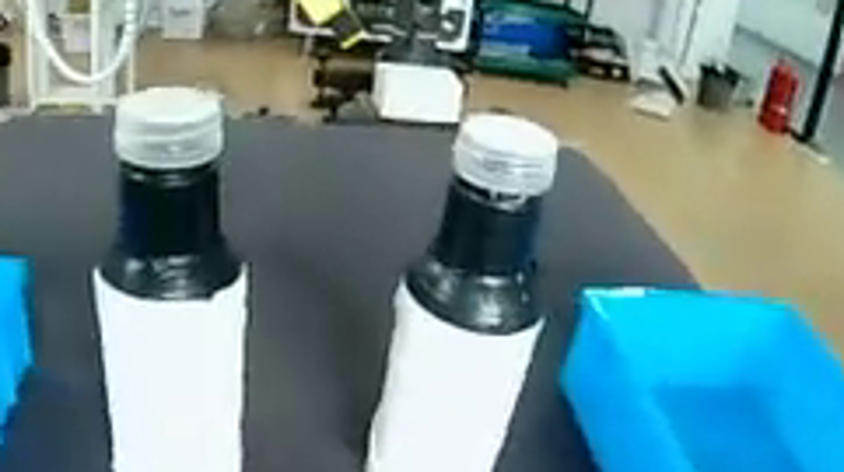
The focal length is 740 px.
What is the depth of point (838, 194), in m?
3.129
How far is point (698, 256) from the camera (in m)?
2.403
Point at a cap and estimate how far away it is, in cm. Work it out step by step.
Location: (173, 124)
Opposite edges: (117, 129), (222, 129)
Span in the image = 222 - 117 = 105 px
Actual span ≈ 3.8 cm
Depth = focal length · actual span / span in the image = 740 · 3.8 / 105 = 26.8 cm
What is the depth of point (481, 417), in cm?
32.0
